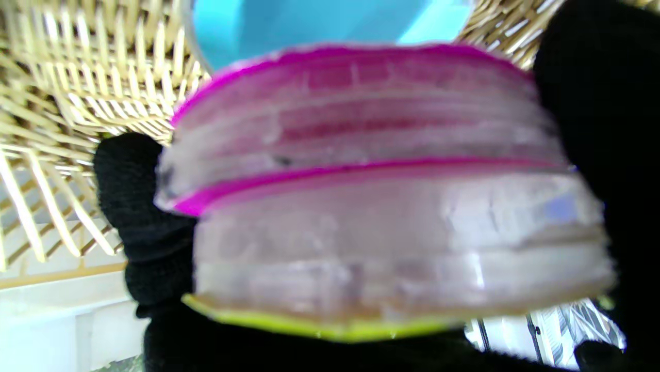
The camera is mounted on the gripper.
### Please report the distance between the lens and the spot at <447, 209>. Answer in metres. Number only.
0.047

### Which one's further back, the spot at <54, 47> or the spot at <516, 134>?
spot at <54, 47>

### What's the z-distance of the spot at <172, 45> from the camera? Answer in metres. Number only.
0.099

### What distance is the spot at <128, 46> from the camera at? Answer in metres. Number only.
0.094

